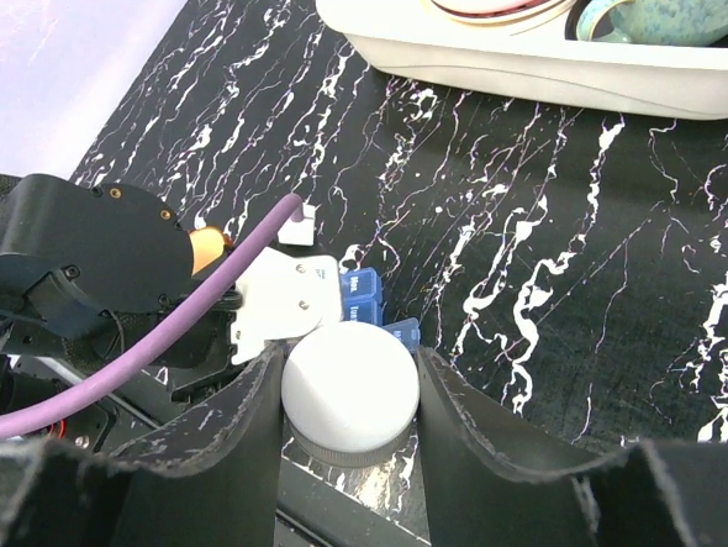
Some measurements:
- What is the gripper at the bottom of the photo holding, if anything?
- It is holding an object with a round white cap between its dark fingers.
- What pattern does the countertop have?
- Black marble with white veins
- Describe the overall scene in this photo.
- A gripper is working above a dark, shiny surface with pale veins. Another black robot arm with a white plate reaches in from the left beside a purple cable, near some small blue plastic pieces. A white tub holding dishes sits at the top right.
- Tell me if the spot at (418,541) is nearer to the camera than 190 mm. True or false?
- False
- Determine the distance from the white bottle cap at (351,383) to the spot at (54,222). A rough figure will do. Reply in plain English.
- Straight line: 128 mm.
